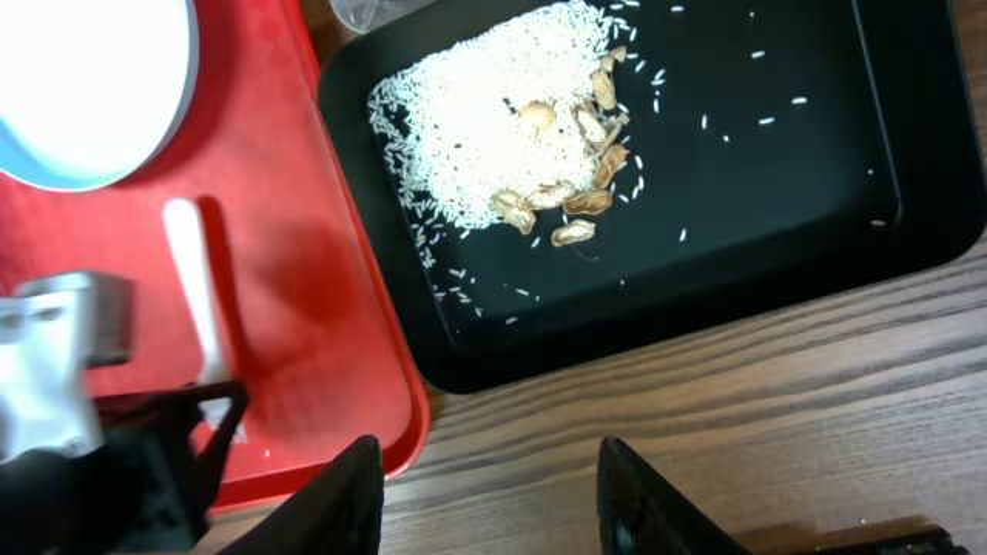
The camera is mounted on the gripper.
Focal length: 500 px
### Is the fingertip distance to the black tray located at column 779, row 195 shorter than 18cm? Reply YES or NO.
NO

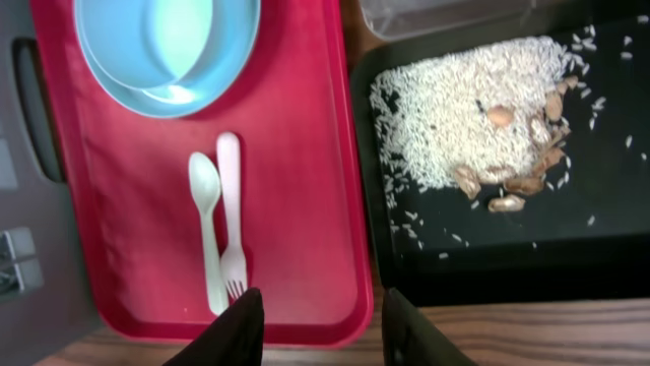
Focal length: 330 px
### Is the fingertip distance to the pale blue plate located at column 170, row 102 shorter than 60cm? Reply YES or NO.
YES

